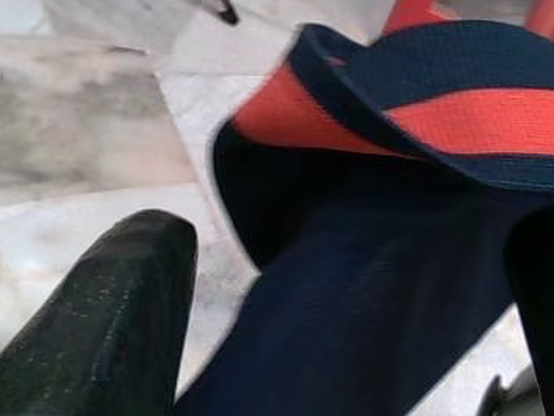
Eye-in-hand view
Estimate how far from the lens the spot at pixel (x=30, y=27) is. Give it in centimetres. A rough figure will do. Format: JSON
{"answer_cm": 110}

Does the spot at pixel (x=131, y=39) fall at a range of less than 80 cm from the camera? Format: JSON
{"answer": false}

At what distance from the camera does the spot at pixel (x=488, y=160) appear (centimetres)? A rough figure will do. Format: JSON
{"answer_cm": 9}

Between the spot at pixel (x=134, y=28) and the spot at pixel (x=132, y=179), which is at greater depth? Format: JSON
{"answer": "spot at pixel (x=134, y=28)"}

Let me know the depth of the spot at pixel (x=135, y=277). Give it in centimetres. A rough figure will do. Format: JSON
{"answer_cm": 7}

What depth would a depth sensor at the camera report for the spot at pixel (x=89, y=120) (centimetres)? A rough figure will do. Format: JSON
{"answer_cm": 102}

